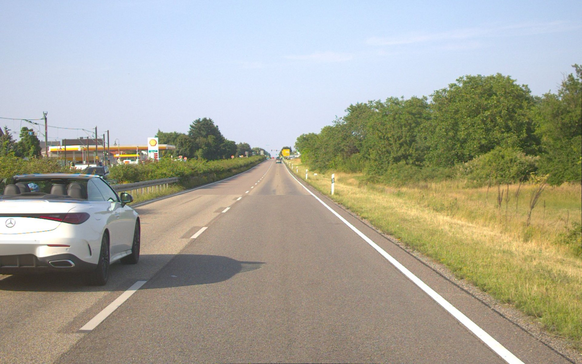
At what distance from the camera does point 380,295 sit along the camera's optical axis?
39.5 ft

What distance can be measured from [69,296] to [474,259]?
293 inches

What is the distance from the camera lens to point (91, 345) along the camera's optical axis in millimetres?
8676

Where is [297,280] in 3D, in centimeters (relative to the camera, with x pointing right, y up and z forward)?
(11, -132, 1350)

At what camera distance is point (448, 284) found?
43.5 ft

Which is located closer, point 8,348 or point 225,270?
point 8,348

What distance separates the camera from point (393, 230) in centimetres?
2397

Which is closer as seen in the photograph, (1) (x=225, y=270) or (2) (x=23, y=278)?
(2) (x=23, y=278)

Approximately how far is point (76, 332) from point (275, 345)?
185 cm

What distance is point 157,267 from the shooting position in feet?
49.7

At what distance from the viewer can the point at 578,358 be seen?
8489 mm

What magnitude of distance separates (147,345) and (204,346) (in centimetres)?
49

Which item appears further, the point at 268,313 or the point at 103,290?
the point at 103,290

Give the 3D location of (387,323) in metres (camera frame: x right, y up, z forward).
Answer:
(0.94, -1.38, 9.97)

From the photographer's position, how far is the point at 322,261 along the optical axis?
1606 centimetres

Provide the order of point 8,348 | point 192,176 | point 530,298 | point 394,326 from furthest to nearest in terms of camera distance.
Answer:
point 192,176 → point 530,298 → point 394,326 → point 8,348

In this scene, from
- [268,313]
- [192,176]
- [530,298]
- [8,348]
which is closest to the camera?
[8,348]

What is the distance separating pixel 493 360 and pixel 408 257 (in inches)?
336

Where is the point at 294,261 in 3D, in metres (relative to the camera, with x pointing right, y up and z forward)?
(0.08, -1.28, 16.05)

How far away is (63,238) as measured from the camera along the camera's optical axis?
35.8ft

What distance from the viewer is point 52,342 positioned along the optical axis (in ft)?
28.7

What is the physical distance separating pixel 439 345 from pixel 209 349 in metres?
1.94

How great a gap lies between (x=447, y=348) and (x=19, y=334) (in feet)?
12.3
